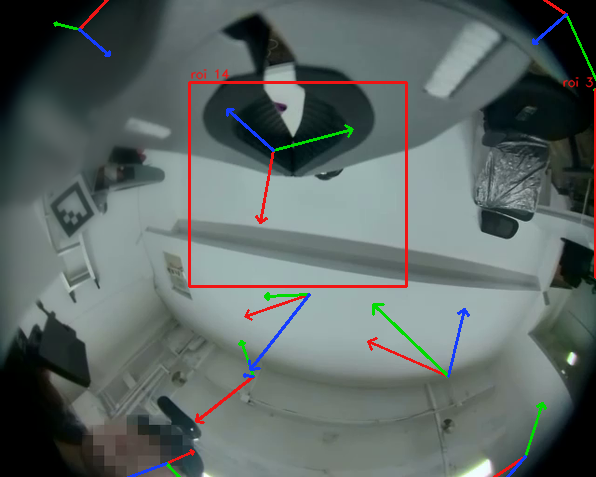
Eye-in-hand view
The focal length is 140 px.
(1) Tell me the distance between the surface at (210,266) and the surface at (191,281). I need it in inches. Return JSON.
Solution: {"estimate_in": 14.8}
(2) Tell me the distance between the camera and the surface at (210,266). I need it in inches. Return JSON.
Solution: {"estimate_in": 34.2}
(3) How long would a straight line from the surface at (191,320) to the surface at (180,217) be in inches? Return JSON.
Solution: {"estimate_in": 46.4}
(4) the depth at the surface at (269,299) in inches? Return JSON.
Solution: {"estimate_in": 32.2}
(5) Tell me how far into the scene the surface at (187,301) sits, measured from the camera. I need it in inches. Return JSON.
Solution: {"estimate_in": 44.6}
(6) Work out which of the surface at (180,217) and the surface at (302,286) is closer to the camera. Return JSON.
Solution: {"estimate": "surface at (302,286)"}
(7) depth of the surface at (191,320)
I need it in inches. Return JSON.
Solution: {"estimate_in": 49.6}
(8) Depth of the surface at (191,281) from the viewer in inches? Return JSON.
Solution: {"estimate_in": 39.5}
